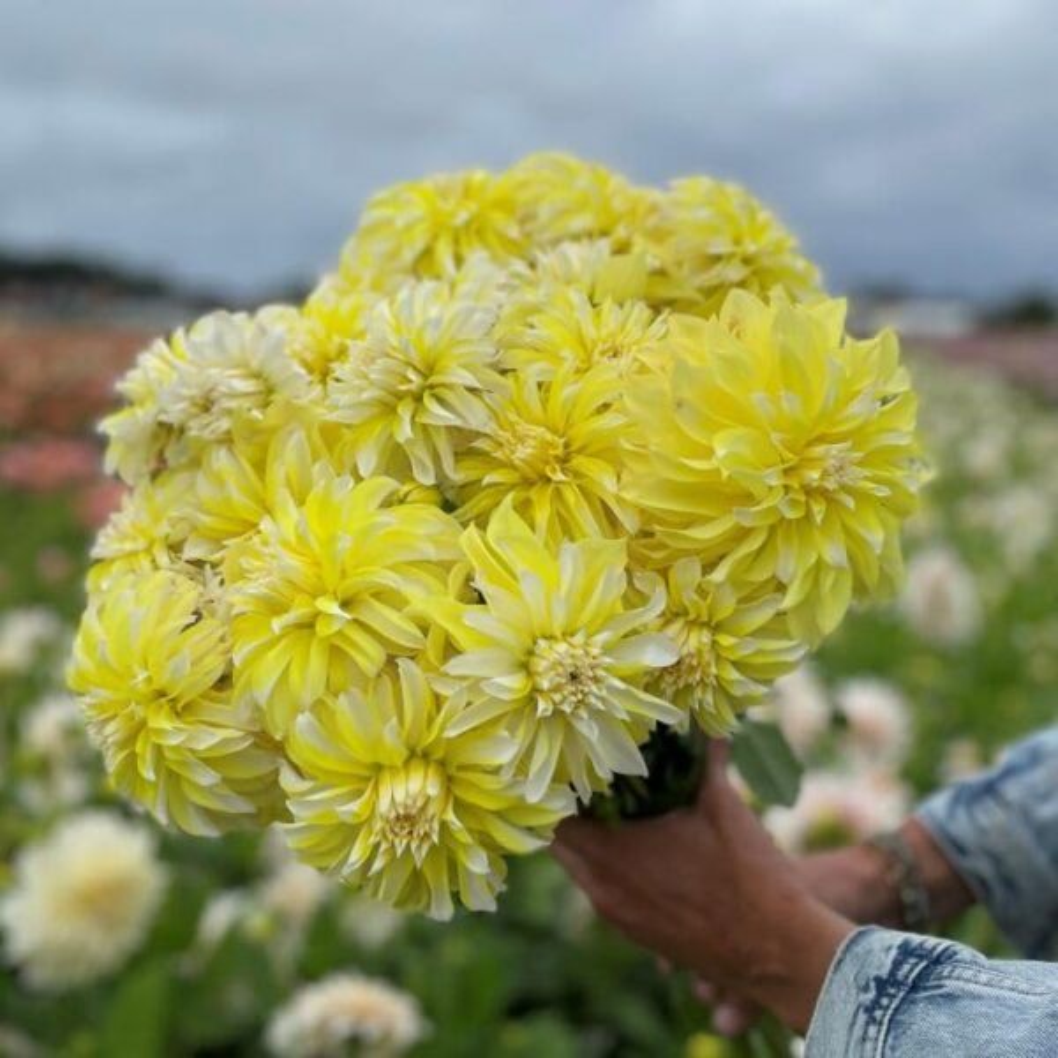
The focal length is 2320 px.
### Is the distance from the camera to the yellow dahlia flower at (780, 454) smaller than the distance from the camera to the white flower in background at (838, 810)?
Yep.

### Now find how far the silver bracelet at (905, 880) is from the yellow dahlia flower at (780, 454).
About 51.1 centimetres.

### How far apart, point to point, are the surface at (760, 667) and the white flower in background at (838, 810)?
About 92.9 centimetres.

